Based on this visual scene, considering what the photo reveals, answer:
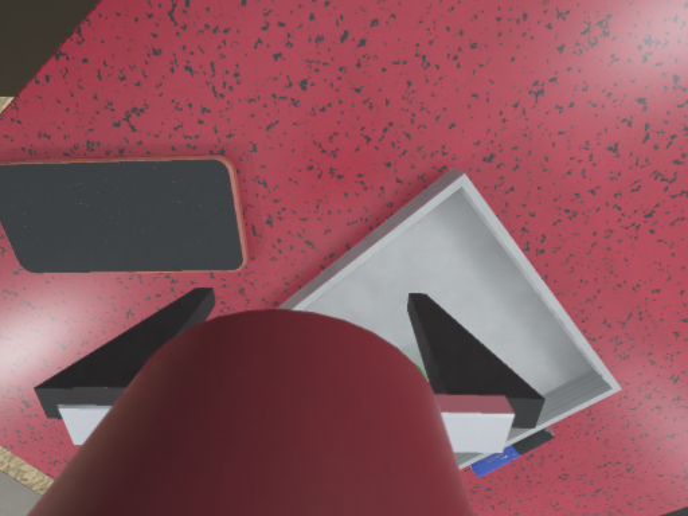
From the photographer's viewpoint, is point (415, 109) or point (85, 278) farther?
point (85, 278)

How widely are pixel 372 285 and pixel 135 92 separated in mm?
182

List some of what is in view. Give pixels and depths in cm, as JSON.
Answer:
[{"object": "phone", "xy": [124, 214], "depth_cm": 20.8}, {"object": "battery", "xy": [512, 452], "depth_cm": 26.5}]

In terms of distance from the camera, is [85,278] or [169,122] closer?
[169,122]

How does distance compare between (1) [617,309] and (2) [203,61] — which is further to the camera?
(1) [617,309]

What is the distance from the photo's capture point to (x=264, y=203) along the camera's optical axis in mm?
211

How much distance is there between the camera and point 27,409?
289mm

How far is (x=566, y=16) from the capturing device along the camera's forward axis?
0.169 m

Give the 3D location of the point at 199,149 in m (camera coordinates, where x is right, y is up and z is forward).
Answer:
(-0.086, 0.064, 0.199)

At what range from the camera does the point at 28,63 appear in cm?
50.7

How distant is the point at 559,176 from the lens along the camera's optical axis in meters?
0.200

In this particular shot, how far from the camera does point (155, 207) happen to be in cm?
20.6

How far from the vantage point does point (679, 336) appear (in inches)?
9.55

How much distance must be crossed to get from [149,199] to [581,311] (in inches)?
11.68

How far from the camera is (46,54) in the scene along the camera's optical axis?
51.4cm

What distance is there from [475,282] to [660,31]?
0.161 metres

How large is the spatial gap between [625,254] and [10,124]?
388 mm

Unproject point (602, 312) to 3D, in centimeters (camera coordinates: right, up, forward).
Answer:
(18.3, -3.8, 23.6)
